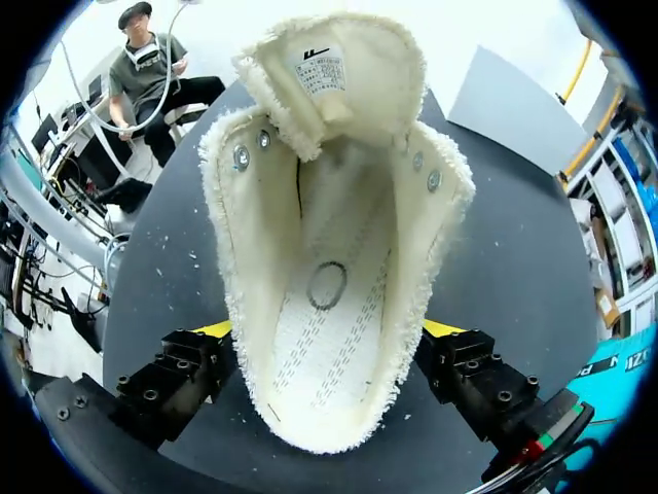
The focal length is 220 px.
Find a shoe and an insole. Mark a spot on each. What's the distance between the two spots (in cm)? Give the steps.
Shoe: pixel (339, 198), depth ≈ 16.4 cm
Insole: pixel (330, 319), depth ≈ 12.3 cm
Gap across the image ≈ 8.0 cm
Depth gap = 16.4 − 12.3 = 4.1 cm
Straight-line distance = √(gap across the image² + depth gap²) = √(8.0² + 4.1²) = 9.0 cm
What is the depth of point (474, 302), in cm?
14.3
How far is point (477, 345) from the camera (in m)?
0.063
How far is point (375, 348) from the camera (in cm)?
11.5
